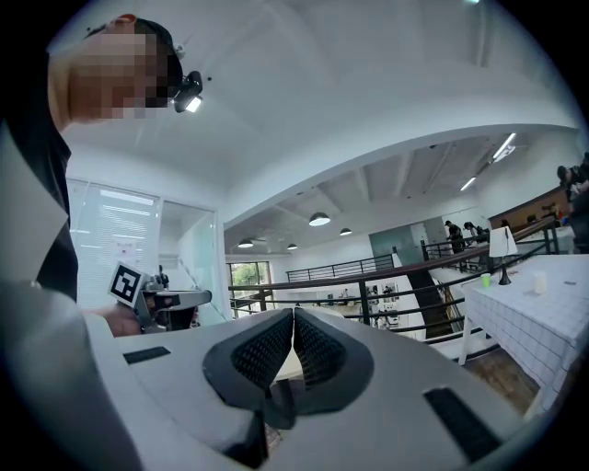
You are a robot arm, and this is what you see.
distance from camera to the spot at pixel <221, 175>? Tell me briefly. Looks like 2.50 m.
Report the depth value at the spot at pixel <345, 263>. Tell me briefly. Maybe 7.08 m.
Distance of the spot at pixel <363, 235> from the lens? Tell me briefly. Depth: 6.72 m.
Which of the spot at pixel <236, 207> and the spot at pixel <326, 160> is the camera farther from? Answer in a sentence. The farther one is the spot at pixel <236, 207>.
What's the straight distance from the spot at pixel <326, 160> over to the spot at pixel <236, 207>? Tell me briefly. Around 1.66 m.
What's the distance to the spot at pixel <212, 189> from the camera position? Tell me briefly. Around 2.28 m.
